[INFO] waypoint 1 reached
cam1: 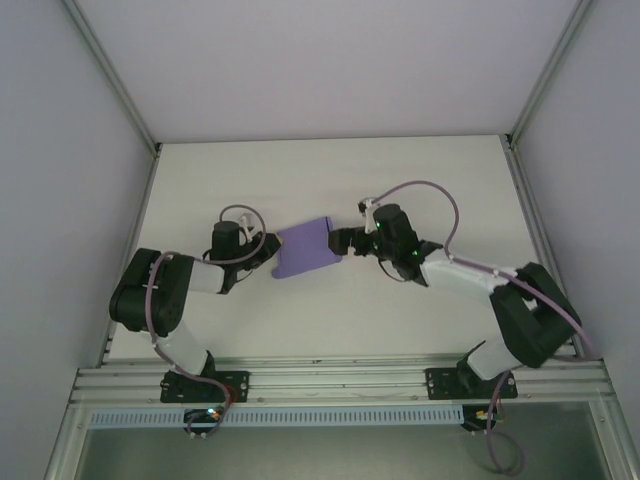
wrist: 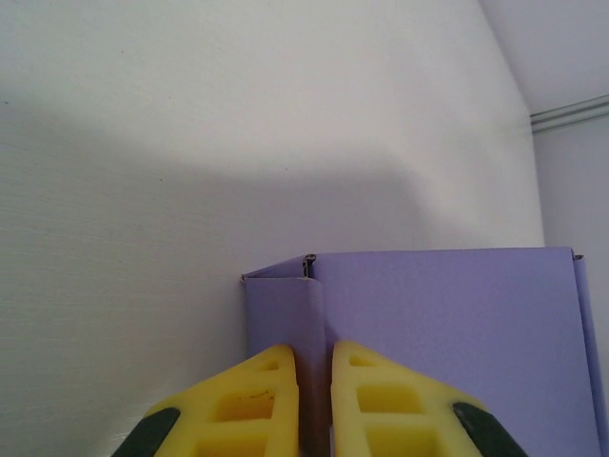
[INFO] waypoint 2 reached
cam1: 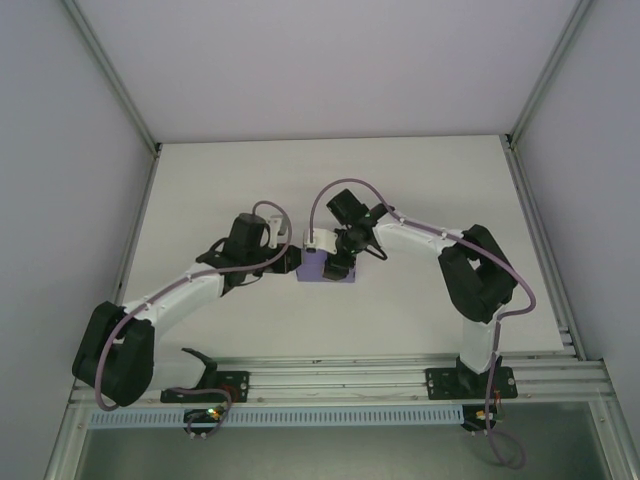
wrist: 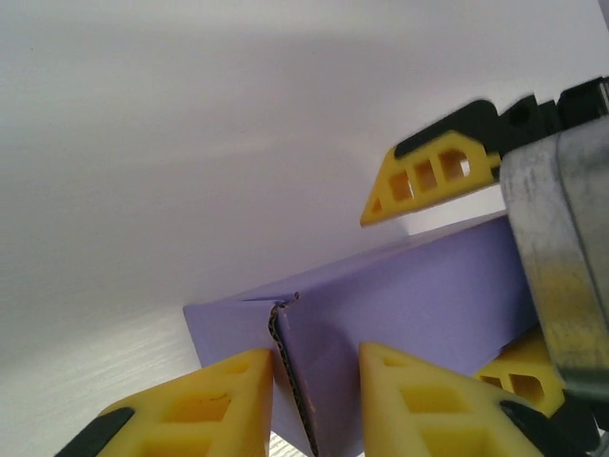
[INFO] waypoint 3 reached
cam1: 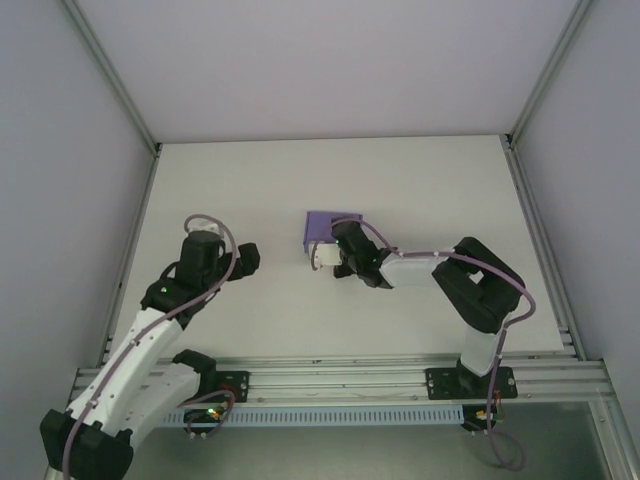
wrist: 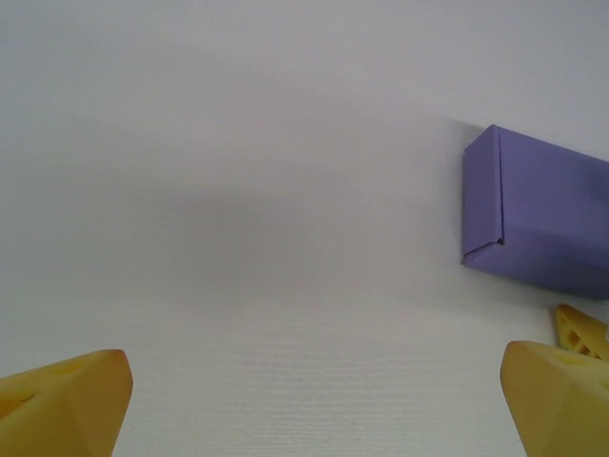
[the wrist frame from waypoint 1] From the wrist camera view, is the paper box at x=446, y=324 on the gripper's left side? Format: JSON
{"estimate": false}
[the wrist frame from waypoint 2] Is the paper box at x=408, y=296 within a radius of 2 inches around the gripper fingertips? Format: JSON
{"estimate": true}
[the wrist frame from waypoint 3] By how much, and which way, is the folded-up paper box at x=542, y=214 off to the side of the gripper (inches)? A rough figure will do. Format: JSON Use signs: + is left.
{"left_in": -6}
